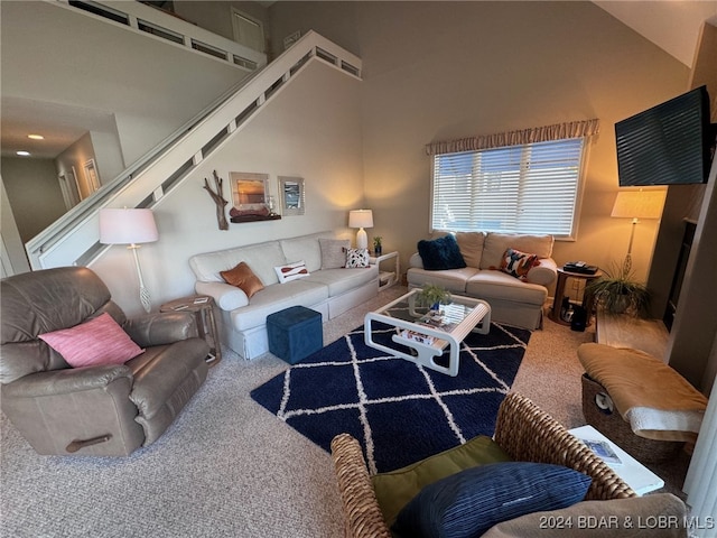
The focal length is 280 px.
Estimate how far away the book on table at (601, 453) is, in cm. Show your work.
Edges: (581, 440), (621, 463)
Physical size ≈ 19.1 cm
Size in pixels = sqrt((621 - 581)^2 + (463 - 440)^2) = 46 px
Depth = focal length * physical size / size in pixels = 280 * 19.1 / 46 = 116.3 cm
